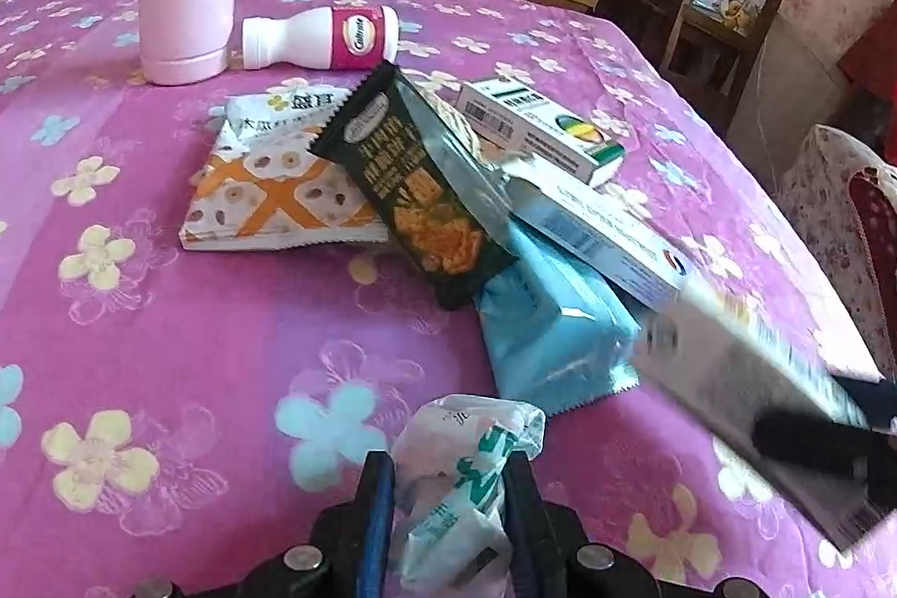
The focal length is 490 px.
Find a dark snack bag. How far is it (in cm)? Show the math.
Position in the image: (443, 205)
Endpoints: (381, 218), (465, 147)
Apparent span = √((465 - 381)² + (218 - 147)²) = 110 px
True span ≈ 4.1 cm
Distance from the camera = focal length × true span / apparent span = 490 × 4.1 / 110 = 18.3 cm
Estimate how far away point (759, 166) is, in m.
1.39
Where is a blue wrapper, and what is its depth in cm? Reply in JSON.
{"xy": [559, 335], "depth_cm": 17.5}
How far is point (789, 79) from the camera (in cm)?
117.0
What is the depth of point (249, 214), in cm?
18.6
